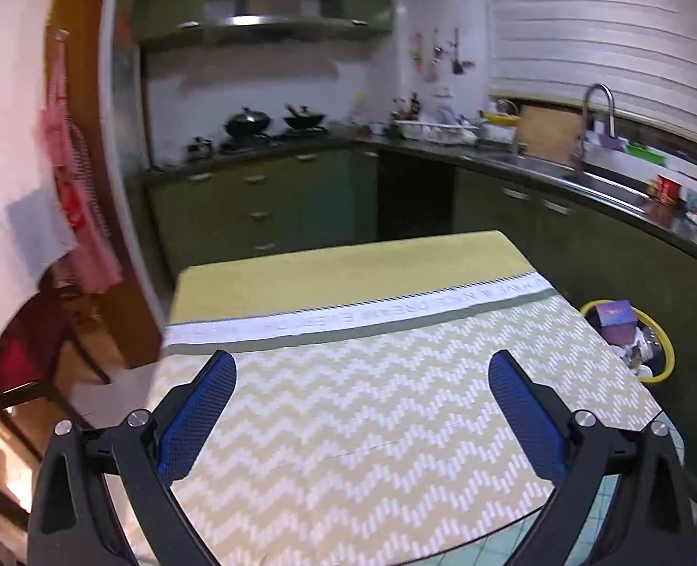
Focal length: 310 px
- the depth at pixel (x=366, y=295), in m?
- 0.5m.
- the depth at pixel (x=332, y=179), in m?
- 1.9m.
- the depth at pixel (x=510, y=186), in m?
- 1.0m.
- the depth at pixel (x=433, y=24), in m?
- 1.5m.
- the depth at pixel (x=310, y=136), in m?
- 1.9m.
- the depth at pixel (x=386, y=105), in m?
- 2.1m.
- What's the camera depth reading for pixel (x=297, y=105), in m?
- 2.0m.
- Based on this photo, what's the distance between pixel (x=332, y=179) and pixel (x=366, y=295), in m?
- 1.6m.
